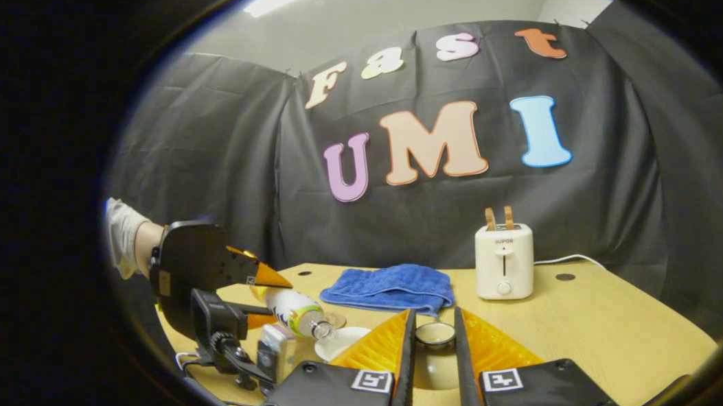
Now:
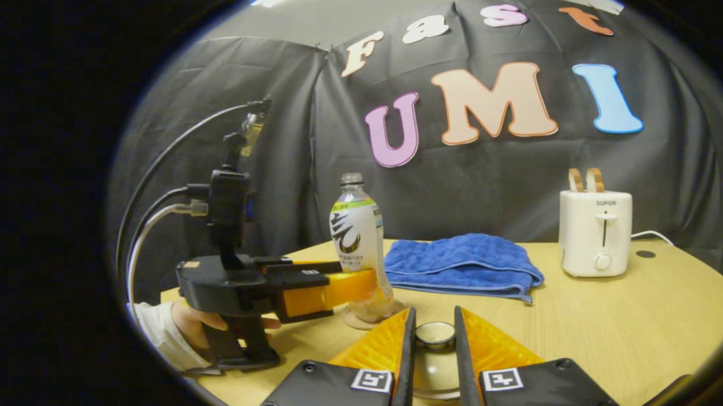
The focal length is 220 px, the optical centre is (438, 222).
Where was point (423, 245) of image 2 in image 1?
[367, 273]
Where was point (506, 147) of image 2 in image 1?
[441, 185]
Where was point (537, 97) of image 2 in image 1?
[471, 136]
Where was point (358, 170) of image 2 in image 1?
[317, 203]
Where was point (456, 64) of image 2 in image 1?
[404, 105]
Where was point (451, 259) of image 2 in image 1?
[382, 285]
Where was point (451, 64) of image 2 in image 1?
[399, 104]
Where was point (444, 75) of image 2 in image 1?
[391, 117]
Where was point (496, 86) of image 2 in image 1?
[435, 127]
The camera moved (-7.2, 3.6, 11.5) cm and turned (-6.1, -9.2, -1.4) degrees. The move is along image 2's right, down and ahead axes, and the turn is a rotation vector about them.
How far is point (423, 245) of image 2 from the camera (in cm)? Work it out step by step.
Same point in image 1: (367, 273)
Lens distortion: too large to triangulate
Depth by eye ≈ 52.1 cm
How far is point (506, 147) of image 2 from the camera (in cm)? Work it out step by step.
Same point in image 1: (441, 185)
Lens distortion: too large to triangulate
Depth by eye ≈ 61.5 cm
